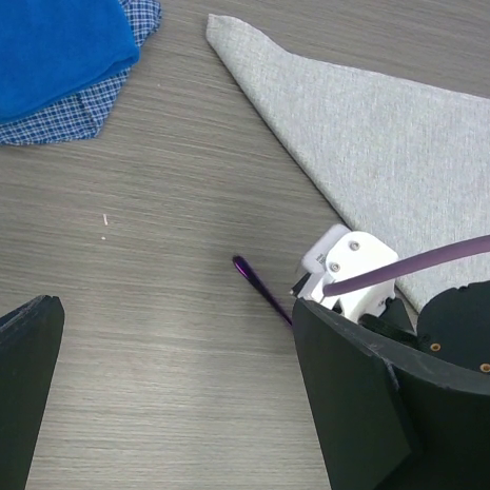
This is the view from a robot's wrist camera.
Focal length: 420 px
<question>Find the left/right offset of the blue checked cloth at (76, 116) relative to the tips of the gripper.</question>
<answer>left: 9.6 centimetres</answer>
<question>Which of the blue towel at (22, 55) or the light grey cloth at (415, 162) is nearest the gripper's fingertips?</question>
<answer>the blue towel</answer>
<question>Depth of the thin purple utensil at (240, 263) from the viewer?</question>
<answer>around 40.7 centimetres</answer>
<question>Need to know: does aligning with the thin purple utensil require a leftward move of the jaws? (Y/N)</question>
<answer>N</answer>
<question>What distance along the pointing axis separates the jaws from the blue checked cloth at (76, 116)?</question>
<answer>around 26.1 centimetres</answer>
